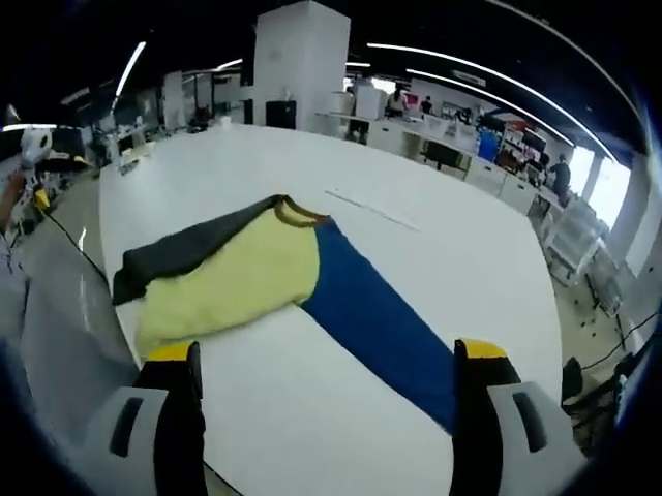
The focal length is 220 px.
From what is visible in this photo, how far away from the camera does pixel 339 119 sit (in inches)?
122.13

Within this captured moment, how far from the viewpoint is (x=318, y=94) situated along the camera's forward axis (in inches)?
99.10

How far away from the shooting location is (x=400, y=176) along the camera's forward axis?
75.1 centimetres

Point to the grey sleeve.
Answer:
(181, 251)

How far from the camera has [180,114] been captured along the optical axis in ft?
13.84

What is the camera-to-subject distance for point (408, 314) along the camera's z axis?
30.5 centimetres

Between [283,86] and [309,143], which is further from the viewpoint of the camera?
[283,86]

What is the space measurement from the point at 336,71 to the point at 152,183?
3.17m

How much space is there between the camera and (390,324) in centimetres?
29.0

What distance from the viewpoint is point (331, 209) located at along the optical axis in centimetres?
51.7

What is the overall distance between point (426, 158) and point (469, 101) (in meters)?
4.20

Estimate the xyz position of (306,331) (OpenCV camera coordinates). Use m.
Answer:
(-0.027, 0.109, 0.277)

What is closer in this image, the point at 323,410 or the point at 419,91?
the point at 323,410

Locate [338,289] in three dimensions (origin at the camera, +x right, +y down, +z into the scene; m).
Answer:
(0.018, 0.062, 0.331)

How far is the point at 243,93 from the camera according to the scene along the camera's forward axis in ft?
15.58

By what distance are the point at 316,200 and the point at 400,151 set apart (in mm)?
2068

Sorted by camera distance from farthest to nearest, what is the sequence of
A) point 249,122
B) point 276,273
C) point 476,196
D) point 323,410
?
point 249,122 → point 476,196 → point 276,273 → point 323,410

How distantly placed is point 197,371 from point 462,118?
681.4cm

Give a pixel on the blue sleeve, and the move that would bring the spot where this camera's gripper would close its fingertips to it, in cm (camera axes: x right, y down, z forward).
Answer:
(378,322), offset (6.1, 4.9, 16.4)
